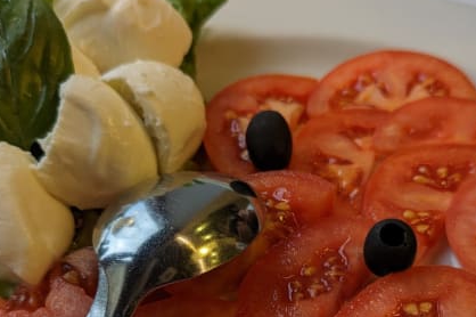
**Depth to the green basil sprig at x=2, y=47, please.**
Close to 0.315m.

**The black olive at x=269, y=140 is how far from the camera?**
About 0.327m.

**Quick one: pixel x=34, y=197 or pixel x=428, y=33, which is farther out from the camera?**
It's pixel x=428, y=33.

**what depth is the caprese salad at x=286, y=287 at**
I'd estimate 0.299m.

